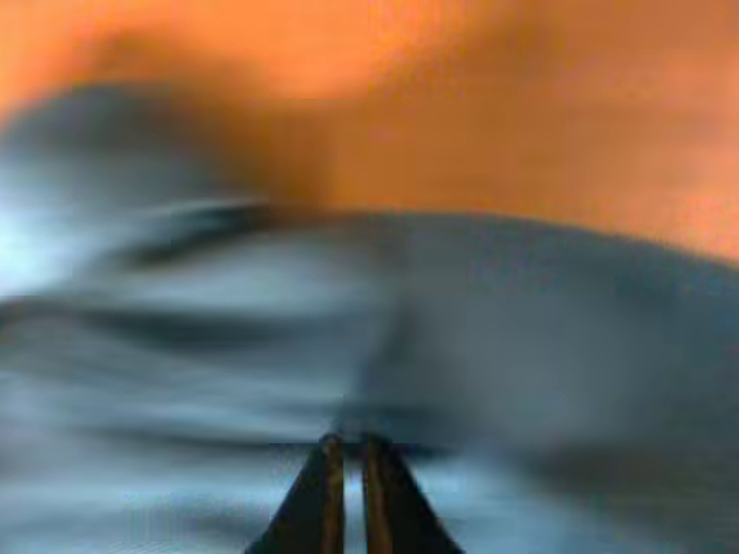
<question>Is the distance from the camera to pixel (310, 139) greater than the distance to pixel (20, 445)?</question>
<answer>Nope.</answer>
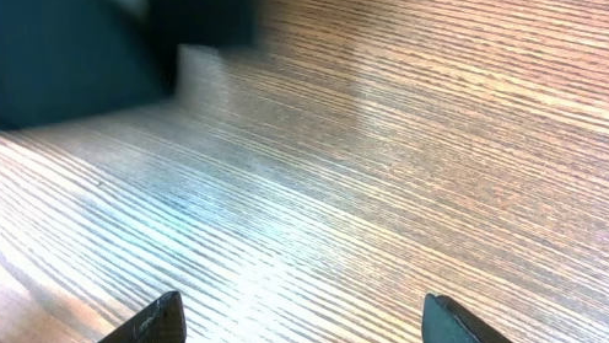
<question>Is the distance from the camera to pixel (278, 187) greater than the distance to pixel (510, 223)?</question>
<answer>Yep.</answer>
